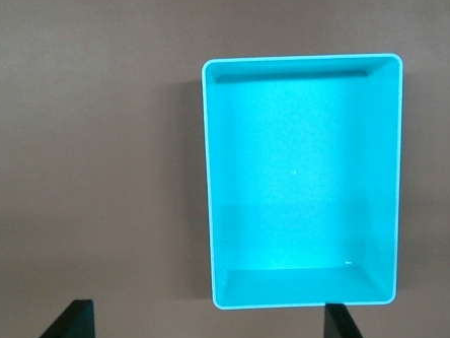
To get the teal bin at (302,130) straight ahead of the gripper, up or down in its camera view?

up

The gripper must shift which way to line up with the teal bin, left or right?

right

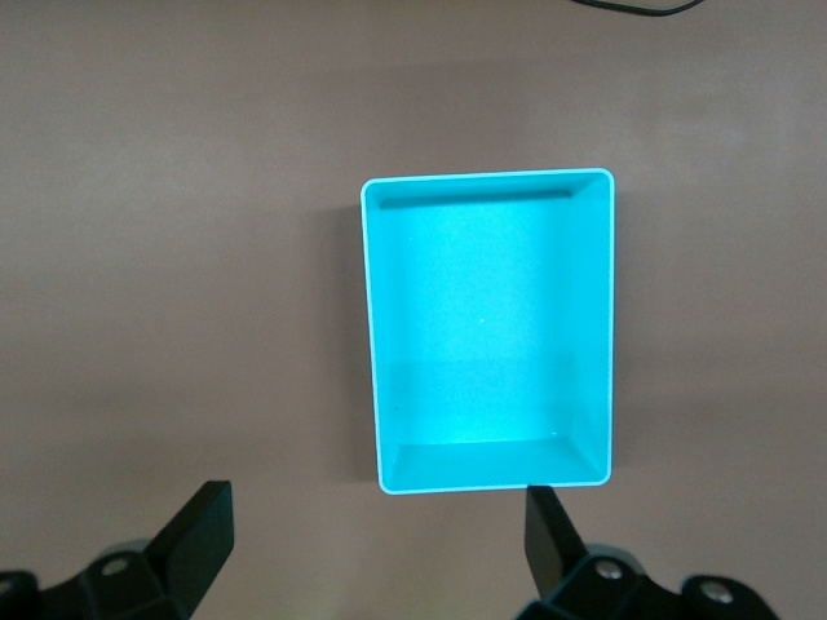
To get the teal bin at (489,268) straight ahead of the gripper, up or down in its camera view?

up

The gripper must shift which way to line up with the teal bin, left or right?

right

